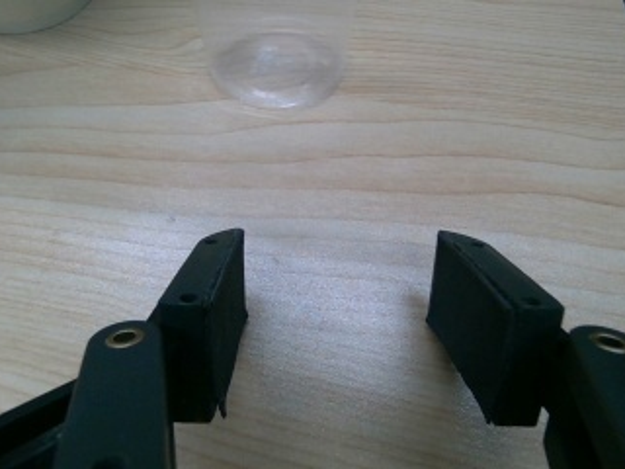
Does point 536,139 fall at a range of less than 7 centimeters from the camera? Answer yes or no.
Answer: No.
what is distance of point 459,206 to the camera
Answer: Approximately 12.9 centimeters.
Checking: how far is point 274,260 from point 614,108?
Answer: Approximately 13.4 centimeters.
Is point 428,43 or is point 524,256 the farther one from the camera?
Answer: Point 428,43.
